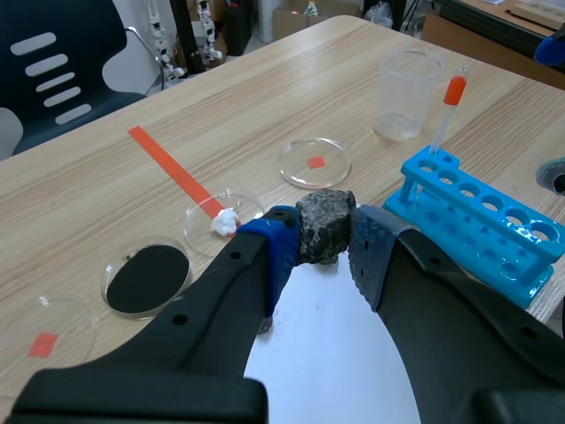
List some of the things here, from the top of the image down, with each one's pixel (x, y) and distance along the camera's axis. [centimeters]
1. dark blue chair: [54, 54], 89.4 cm
2. clear plastic cup: [409, 79], 39.6 cm
3. test tube: [458, 82], 27.7 cm
4. clear petri dish: [307, 162], 44.5 cm
5. white cotton ball: [225, 223], 37.0 cm
6. clear petri dish: [199, 236], 37.6 cm
7. blue test tube rack: [511, 246], 33.0 cm
8. black powder: [154, 274], 34.4 cm
9. clear petri dish: [145, 275], 34.4 cm
10. clear petri dish: [47, 332], 31.0 cm
11. white paper sheet: [326, 358], 29.0 cm

